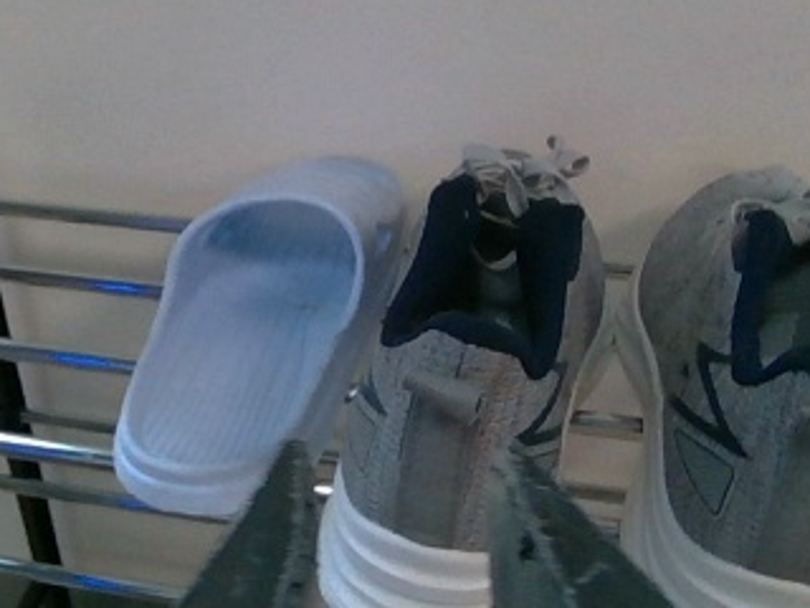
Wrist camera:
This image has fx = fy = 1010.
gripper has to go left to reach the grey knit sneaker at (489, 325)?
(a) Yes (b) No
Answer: (b)
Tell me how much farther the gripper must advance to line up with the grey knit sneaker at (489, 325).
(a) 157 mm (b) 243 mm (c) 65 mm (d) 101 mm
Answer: (a)
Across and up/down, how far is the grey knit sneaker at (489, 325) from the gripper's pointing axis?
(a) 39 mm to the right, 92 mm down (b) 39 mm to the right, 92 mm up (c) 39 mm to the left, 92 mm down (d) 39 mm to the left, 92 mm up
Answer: (a)
